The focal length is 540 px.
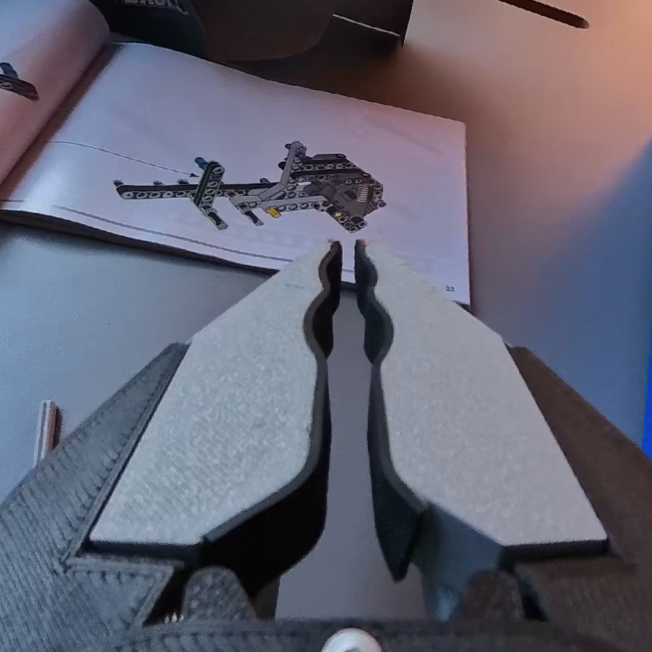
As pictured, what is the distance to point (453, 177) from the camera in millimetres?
261

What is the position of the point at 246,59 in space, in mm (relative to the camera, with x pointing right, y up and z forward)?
(-42, 147, 286)

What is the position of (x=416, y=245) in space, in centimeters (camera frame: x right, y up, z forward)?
(4.1, 3.7, 23.3)

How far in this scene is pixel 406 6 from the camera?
299 mm

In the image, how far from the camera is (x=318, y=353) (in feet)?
0.320

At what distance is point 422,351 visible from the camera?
3.72 inches

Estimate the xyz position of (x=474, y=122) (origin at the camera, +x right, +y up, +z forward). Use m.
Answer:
(0.085, 0.116, 0.290)

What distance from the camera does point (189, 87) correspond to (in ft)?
0.874

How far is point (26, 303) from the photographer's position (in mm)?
196

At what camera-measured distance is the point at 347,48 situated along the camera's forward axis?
0.314 m

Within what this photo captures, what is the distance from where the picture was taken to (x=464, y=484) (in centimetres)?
7.2

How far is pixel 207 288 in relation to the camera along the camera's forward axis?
0.209 meters
